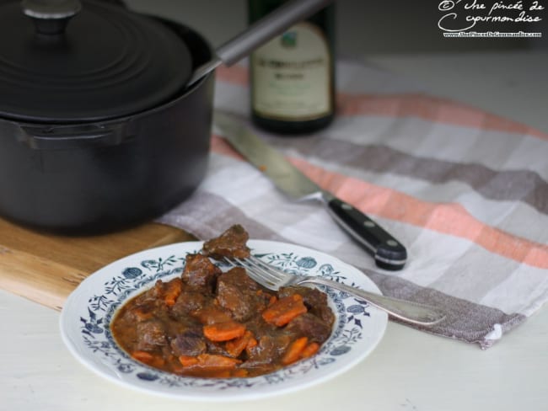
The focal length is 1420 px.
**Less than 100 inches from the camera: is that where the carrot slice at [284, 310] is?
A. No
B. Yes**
B

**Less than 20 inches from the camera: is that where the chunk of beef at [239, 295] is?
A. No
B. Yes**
A

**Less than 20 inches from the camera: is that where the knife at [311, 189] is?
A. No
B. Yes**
A

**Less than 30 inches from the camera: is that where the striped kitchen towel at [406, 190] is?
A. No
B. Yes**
A

